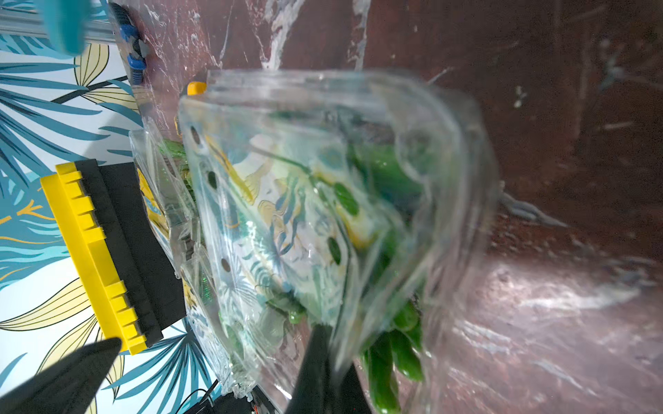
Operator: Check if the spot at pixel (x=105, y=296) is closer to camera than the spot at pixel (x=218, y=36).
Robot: No
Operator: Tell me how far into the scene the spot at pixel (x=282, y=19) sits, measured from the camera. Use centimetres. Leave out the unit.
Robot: 14.5
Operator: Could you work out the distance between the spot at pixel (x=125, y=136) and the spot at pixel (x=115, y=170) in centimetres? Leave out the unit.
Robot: 19.0
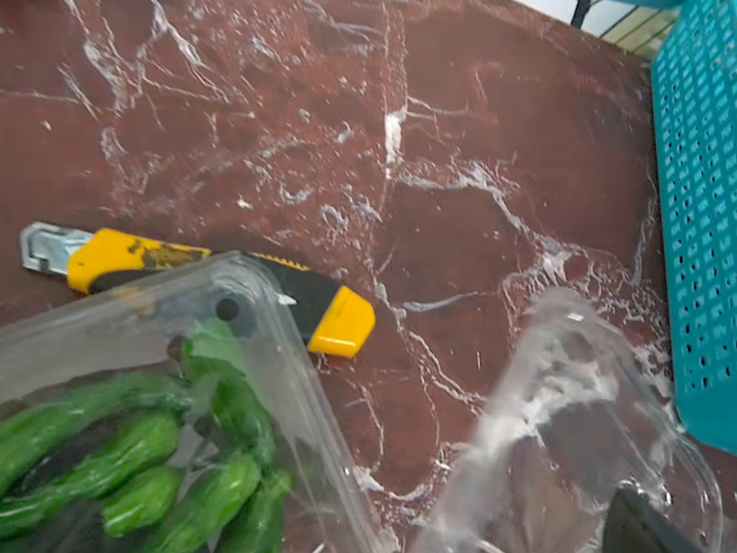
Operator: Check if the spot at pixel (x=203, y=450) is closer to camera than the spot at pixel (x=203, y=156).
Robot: Yes
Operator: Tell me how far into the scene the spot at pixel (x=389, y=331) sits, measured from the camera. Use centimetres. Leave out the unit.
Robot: 29.2
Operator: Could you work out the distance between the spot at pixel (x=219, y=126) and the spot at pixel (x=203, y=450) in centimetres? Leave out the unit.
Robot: 15.5
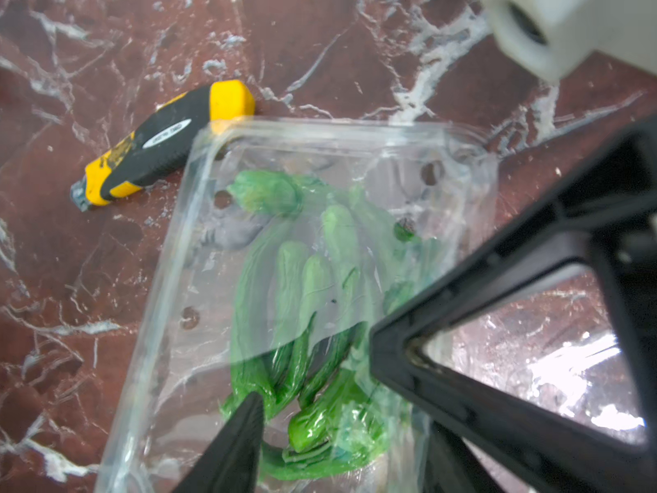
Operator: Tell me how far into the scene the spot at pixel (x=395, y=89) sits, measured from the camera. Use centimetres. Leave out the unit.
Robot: 17.0
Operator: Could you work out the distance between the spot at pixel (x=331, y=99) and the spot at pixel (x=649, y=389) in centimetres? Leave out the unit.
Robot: 18.2
